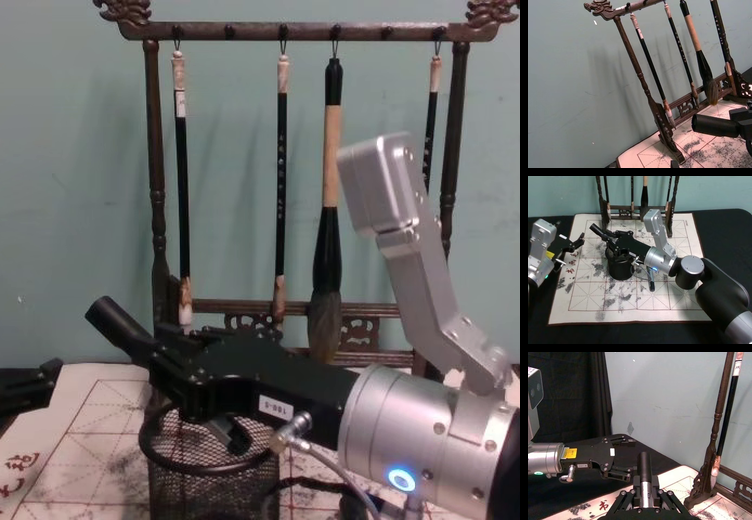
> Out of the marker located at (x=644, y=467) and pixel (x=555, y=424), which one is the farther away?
pixel (x=555, y=424)
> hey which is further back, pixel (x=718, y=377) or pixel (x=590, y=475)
pixel (x=590, y=475)
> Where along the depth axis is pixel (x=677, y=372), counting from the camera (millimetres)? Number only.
431
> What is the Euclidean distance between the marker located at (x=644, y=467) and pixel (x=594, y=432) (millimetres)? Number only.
785
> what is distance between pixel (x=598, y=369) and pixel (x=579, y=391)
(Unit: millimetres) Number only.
170
